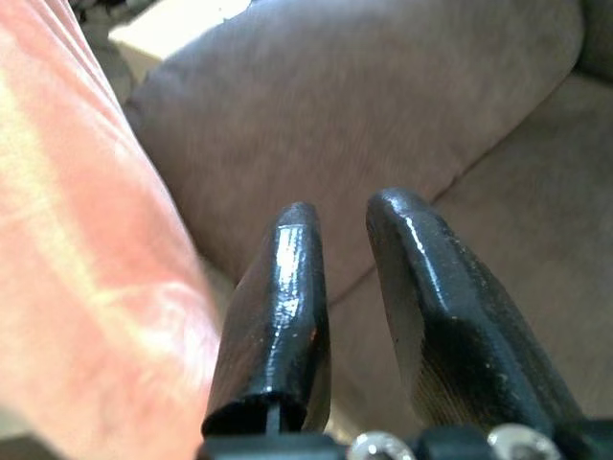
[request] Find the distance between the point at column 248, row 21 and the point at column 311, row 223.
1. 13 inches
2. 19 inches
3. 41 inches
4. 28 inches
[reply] 1
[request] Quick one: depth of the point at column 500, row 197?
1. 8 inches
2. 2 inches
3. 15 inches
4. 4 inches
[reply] 3
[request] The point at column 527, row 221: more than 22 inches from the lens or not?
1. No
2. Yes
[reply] 1
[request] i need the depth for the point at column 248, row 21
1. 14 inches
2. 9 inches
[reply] 1
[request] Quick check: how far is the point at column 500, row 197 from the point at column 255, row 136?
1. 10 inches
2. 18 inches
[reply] 1
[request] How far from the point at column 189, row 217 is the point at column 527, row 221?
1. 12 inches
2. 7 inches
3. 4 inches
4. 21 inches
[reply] 1
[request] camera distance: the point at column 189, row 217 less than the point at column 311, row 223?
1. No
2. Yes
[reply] 1
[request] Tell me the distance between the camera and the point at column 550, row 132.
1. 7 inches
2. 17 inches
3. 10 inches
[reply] 2
